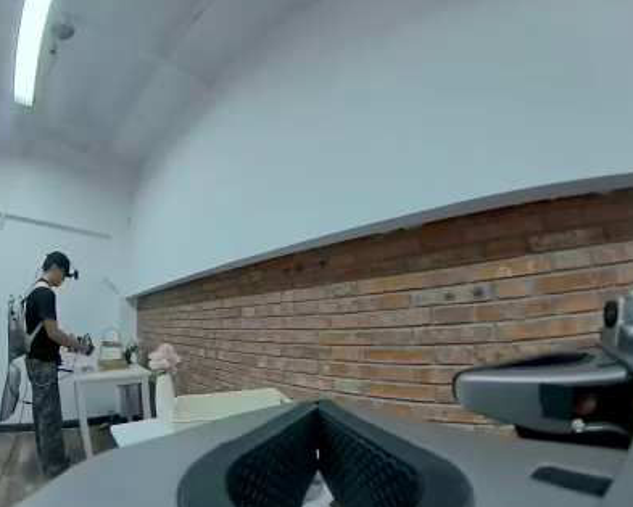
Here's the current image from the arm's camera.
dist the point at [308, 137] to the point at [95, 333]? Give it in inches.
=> Roughly 112.5 in
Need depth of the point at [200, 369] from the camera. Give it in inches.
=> Roughly 52.7 in
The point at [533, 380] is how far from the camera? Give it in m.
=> Roughly 0.088 m
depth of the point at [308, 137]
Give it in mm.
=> Roughly 951 mm
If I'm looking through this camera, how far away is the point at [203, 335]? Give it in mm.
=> Roughly 1377 mm
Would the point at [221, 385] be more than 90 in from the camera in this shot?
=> No
